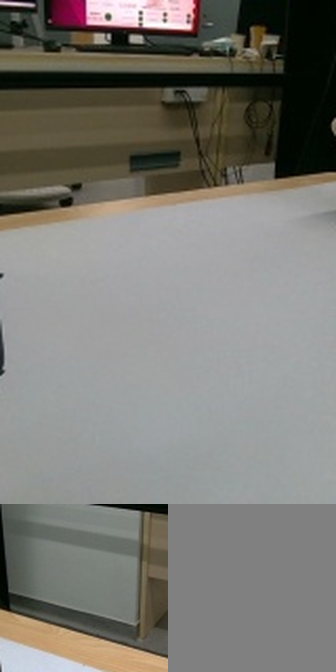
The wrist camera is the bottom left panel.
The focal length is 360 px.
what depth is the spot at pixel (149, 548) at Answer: 1526 mm
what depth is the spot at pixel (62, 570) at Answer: 1793 mm
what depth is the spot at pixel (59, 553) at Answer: 1769 mm
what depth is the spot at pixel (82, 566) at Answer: 1720 mm
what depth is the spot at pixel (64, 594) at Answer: 1846 mm
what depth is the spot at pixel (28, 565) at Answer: 1910 mm
